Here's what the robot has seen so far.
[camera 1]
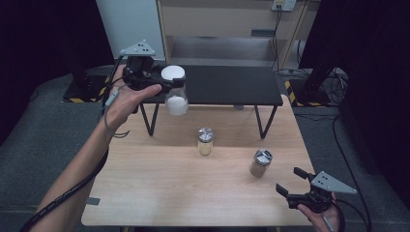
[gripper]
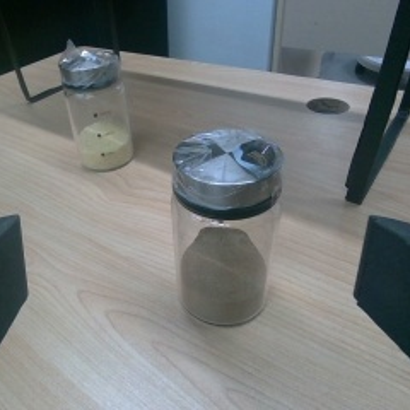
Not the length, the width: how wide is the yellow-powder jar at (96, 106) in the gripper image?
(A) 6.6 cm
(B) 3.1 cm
A

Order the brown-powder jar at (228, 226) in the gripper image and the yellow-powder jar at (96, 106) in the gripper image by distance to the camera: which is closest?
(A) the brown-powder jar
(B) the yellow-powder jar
A

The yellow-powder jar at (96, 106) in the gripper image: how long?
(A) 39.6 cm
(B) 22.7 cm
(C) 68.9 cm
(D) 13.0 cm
D

